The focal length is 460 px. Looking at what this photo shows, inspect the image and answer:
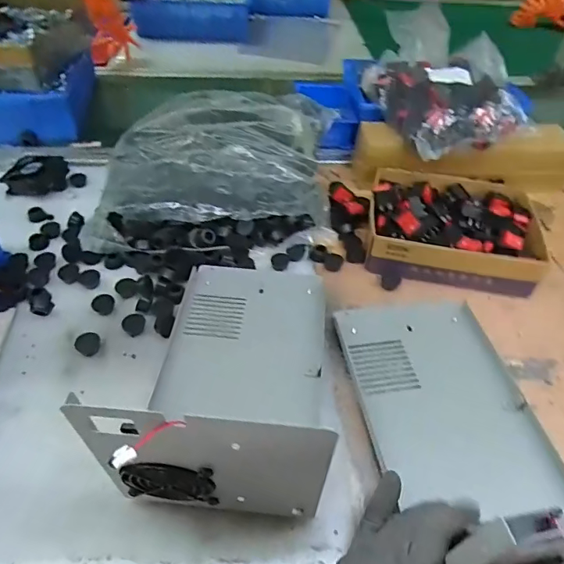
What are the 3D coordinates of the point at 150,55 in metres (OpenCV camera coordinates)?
(-0.295, -0.507, 1.023)

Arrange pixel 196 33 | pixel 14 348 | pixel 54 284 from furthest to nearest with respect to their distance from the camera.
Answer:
pixel 196 33 > pixel 54 284 > pixel 14 348

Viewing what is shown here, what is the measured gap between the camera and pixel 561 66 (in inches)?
38.28

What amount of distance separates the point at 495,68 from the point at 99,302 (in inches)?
28.66

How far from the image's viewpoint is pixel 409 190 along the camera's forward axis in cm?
63.7

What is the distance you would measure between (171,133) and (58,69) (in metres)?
0.261

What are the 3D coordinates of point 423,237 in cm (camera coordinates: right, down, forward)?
(18.1, -5.8, 58.5)

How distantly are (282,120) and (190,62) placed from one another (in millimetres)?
475

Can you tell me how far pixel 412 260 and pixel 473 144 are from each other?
22.3cm

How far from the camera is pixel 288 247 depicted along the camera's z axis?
1.937 ft

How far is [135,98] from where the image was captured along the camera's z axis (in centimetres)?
87.3

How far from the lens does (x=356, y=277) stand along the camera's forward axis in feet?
1.856

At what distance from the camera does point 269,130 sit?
25.93 inches

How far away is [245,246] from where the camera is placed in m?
0.584

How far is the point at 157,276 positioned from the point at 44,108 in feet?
1.267

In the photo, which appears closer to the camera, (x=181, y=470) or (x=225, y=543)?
(x=181, y=470)

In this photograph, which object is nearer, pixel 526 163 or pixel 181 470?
pixel 181 470

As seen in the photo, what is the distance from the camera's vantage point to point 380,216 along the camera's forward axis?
588 mm

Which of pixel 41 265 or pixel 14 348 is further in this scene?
pixel 41 265

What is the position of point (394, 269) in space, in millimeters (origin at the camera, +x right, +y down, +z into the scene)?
(136, -16, 554)

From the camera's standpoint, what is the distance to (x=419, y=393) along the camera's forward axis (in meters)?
0.446

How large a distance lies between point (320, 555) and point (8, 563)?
0.238 meters

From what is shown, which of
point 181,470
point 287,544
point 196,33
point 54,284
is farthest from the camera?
point 196,33
